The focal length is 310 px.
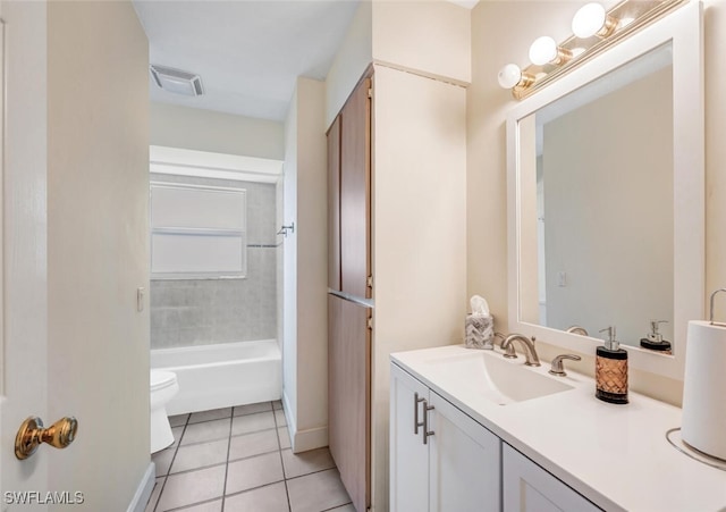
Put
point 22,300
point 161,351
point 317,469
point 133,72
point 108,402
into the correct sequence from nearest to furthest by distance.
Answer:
point 22,300
point 108,402
point 133,72
point 317,469
point 161,351

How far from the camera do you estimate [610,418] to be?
30.8 inches

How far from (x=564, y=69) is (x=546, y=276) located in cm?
77

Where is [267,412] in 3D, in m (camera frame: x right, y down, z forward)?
(-0.84, 1.38, 2.73)

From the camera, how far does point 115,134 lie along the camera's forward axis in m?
1.34

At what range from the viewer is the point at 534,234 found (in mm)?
1275

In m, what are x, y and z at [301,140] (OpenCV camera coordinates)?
(-0.44, -0.82, 2.20)

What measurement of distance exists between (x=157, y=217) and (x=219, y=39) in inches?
81.9

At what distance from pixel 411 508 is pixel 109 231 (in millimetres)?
1614

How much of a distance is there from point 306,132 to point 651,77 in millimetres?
1833

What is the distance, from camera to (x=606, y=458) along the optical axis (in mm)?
623

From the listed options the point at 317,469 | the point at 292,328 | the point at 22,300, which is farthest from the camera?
the point at 292,328

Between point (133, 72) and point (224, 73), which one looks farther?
point (224, 73)

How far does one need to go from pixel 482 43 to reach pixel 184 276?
3293 mm

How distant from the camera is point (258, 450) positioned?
7.11ft

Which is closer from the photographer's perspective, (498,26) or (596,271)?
(596,271)

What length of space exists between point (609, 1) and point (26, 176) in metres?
1.63

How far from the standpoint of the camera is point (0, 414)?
48 centimetres

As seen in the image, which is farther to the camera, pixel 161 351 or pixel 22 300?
pixel 161 351

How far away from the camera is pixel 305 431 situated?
2.18 metres

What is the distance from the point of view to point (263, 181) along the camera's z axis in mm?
3543

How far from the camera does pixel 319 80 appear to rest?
2.24m

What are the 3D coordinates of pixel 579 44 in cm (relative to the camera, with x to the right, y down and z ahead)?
(76, -74, 109)
